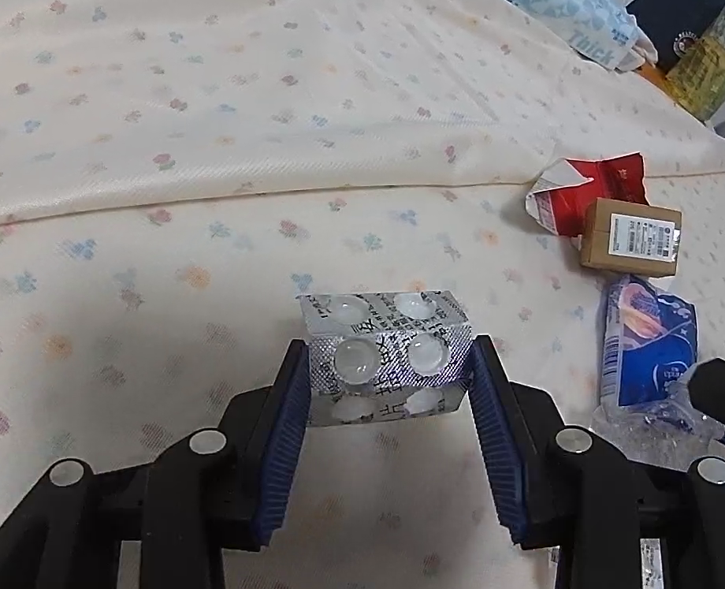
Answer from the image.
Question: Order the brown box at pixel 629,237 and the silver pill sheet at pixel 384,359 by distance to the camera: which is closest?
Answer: The silver pill sheet.

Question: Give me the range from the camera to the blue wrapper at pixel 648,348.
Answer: 192 mm.

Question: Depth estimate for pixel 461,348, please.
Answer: 120 mm.

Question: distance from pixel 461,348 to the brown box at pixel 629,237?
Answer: 132 mm.

